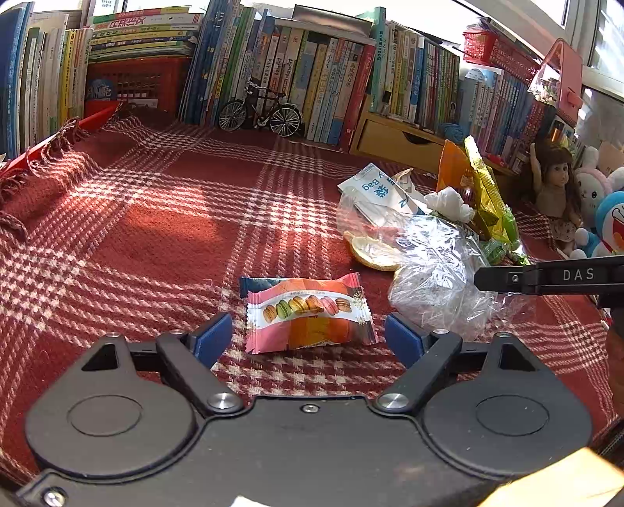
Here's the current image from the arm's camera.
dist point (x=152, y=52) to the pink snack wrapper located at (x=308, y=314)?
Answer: 54.7 cm
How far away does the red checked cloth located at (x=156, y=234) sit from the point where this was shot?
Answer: 22.9 cm
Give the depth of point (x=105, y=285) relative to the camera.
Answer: 17.1 cm
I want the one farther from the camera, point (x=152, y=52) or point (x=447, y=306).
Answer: point (x=152, y=52)
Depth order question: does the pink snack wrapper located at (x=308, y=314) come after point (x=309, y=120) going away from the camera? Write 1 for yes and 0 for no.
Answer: 0
